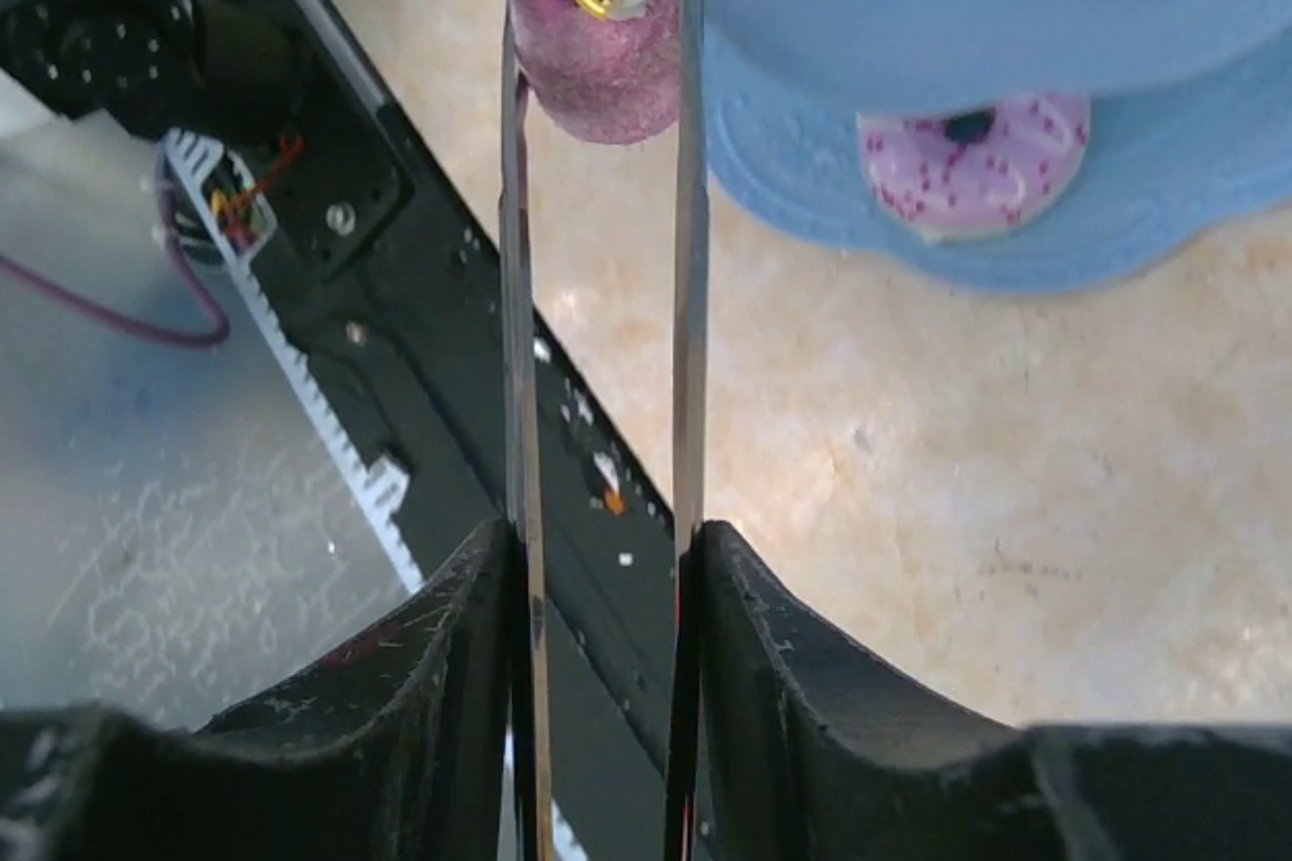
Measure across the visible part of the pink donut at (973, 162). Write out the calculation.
Physical size ≈ 6.1 cm
Edge pixels: (870, 183), (1083, 157)
Size in the image = sqrt((1083 - 870)^2 + (183 - 157)^2) = 215 px
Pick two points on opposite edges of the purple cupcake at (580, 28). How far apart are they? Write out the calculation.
Physical size ≈ 2.9 cm
Edge pixels: (514, 28), (677, 28)
Size in the image = 677 - 514 = 163 px
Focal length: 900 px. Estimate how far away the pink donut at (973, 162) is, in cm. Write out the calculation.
Distance from the camera = focal length * physical size / size in the image = 900 * 6.1 / 215 = 25.5 cm
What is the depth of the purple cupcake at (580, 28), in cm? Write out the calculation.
Distance from the camera = focal length * physical size / size in the image = 900 * 2.9 / 163 = 16.0 cm
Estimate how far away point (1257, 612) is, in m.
0.27
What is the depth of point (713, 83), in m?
0.33
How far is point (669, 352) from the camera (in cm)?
35.3
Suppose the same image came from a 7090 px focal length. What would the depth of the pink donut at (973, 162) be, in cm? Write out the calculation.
Distance from the camera = focal length * physical size / size in the image = 7090 * 6.1 / 215 = 201.2 cm
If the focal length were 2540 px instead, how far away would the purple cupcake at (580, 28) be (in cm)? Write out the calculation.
Distance from the camera = focal length * physical size / size in the image = 2540 * 2.9 / 163 = 45.2 cm
